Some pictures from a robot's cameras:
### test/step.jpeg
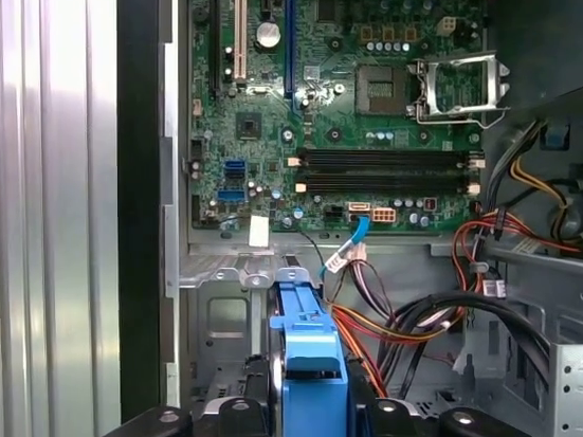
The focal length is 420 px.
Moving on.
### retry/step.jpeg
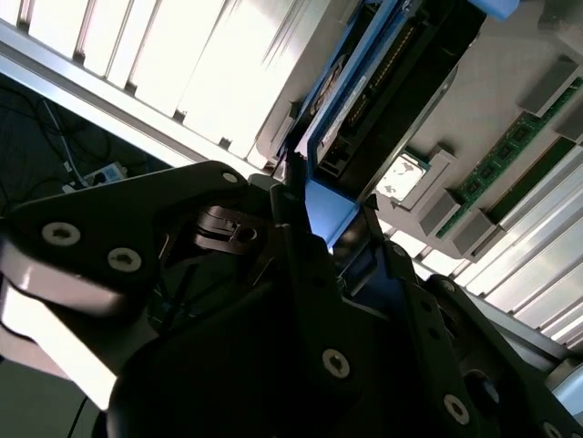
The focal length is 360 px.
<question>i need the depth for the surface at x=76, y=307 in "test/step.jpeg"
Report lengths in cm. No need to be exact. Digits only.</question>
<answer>36</answer>
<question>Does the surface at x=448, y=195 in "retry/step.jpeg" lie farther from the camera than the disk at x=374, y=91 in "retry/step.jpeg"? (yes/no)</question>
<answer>yes</answer>
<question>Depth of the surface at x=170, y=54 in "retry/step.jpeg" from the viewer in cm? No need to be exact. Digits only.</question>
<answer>25</answer>
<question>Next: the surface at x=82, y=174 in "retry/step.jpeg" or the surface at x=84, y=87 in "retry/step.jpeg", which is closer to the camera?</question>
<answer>surface at x=84, y=87 in "retry/step.jpeg"</answer>
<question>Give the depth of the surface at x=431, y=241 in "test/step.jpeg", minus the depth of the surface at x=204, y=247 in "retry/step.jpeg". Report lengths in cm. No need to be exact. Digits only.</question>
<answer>27</answer>
